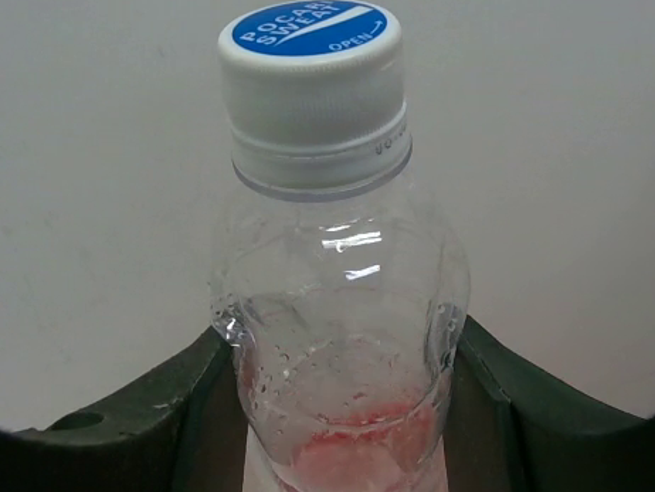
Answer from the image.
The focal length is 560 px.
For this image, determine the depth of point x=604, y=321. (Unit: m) 0.389 metres
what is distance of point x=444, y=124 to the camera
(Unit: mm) 290 millimetres
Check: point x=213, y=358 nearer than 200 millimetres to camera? Yes
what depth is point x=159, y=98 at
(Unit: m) 0.257 metres
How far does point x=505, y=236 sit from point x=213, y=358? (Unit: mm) 263 millimetres
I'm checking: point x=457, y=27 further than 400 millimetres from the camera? No
